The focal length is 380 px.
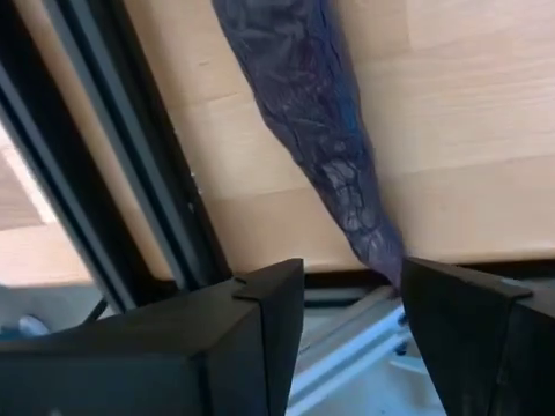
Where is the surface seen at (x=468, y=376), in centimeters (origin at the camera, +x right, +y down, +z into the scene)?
(3.4, 3.0, 6.2)

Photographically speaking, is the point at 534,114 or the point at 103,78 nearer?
the point at 534,114

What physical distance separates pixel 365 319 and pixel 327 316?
3.6 cm

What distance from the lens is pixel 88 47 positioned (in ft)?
0.569

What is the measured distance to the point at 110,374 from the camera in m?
0.037

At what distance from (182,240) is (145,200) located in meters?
0.029

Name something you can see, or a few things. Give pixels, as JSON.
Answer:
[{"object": "dark mesh cable sleeve", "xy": [310, 127]}]

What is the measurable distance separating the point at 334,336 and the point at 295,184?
7.5cm

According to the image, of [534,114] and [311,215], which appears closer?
[534,114]

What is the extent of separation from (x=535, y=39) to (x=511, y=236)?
0.268 ft

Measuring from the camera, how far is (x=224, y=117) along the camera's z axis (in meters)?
0.181

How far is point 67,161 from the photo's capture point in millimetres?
218

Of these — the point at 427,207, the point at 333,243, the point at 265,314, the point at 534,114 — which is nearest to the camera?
the point at 265,314

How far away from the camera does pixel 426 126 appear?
0.150 meters

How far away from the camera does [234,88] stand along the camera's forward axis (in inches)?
6.79

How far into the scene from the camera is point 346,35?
14.5cm

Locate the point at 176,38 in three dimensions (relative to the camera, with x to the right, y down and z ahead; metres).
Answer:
(-0.044, -0.075, 0.171)

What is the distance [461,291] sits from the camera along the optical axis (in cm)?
6.9
